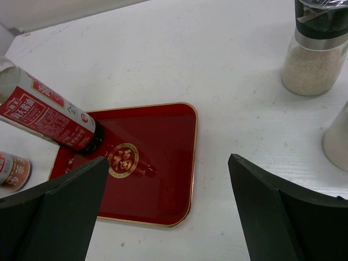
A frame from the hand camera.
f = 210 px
The estimated depth of the surface at (177, 168) from the camera is 288 mm.
The estimated depth of the surface at (271, 60) from the camera is 312 mm.
The estimated depth of the surface at (273, 206) from the camera is 80 mm.
The estimated depth of the grey-topped shaker at (315, 49) from the camera is 212 mm.
The estimated depth of the surface at (255, 79) from the camera is 307 mm.
The estimated depth of the surface at (184, 165) from the camera is 287 mm.
